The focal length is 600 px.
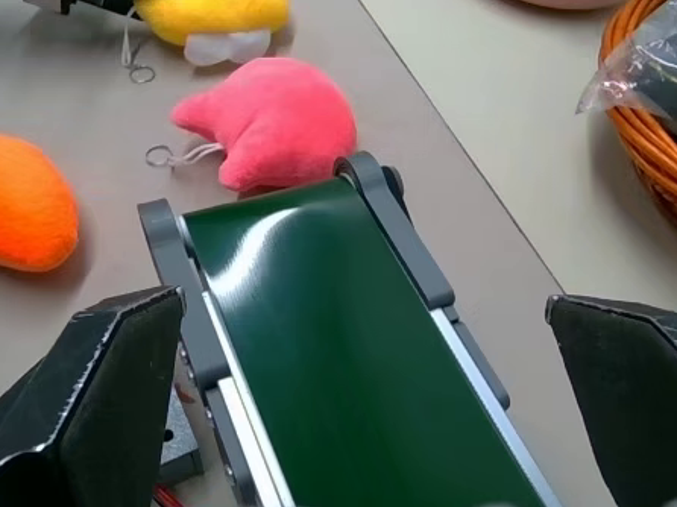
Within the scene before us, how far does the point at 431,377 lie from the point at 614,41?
0.285 metres

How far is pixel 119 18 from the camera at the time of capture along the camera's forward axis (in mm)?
449

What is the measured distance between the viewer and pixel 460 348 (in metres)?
0.249

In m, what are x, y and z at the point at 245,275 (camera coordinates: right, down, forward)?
(-0.040, 0.010, 0.257)

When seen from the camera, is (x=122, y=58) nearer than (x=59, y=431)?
No

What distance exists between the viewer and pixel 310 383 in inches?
9.04

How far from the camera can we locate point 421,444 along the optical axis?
22.0 centimetres

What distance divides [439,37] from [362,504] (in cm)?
37.8

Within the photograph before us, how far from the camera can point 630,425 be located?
81mm

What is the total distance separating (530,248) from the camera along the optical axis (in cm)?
36.2

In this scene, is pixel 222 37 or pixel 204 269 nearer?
pixel 204 269

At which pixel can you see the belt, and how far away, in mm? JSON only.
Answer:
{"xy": [334, 322], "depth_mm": 248}

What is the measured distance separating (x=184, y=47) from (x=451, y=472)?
323 millimetres

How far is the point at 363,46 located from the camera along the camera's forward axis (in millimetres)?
466

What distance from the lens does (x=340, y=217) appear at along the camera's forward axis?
0.283 meters

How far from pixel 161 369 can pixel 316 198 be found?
0.674ft

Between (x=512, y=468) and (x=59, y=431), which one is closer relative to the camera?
(x=59, y=431)

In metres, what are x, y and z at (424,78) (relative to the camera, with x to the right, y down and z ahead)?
(0.063, -0.130, 0.448)
